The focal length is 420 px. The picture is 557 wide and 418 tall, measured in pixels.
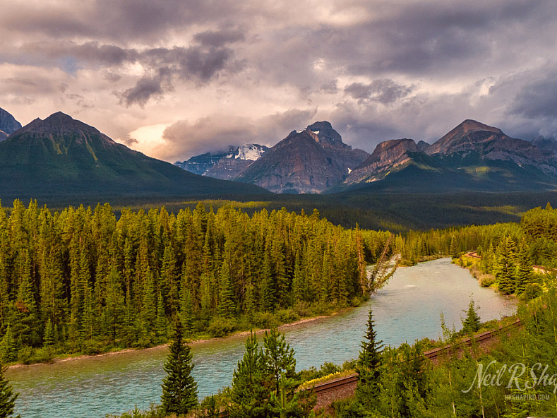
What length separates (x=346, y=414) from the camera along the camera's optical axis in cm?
2969

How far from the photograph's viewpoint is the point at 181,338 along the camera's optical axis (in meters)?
37.7

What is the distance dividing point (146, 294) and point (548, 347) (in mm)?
66301

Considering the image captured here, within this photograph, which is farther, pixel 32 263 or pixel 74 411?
pixel 32 263

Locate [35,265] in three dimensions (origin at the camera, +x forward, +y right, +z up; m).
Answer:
(74.89, -44.24, -10.37)

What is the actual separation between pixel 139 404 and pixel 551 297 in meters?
38.1

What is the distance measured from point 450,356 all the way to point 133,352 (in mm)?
46981

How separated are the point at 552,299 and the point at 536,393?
8.53 metres

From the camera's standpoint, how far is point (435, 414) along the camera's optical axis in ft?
71.4

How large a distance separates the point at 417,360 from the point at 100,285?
2475 inches

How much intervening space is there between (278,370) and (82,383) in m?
39.8

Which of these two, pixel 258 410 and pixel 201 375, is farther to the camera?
pixel 201 375

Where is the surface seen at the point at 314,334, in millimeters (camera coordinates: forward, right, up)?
(72224, 6004, -21262)

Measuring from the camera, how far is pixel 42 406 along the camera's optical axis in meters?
44.2

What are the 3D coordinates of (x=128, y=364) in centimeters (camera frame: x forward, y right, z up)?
(5975, -2153, -2236)

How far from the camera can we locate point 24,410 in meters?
42.9

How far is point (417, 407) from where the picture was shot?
2253cm

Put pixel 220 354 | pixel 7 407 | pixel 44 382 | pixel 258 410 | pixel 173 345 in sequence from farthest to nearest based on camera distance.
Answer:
pixel 220 354, pixel 44 382, pixel 173 345, pixel 7 407, pixel 258 410

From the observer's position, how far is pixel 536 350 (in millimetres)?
22752

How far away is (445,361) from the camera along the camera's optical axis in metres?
30.0

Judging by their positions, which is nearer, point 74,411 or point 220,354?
point 74,411

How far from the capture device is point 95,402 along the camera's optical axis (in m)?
44.6

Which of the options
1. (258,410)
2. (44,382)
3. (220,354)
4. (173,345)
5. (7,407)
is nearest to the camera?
(258,410)
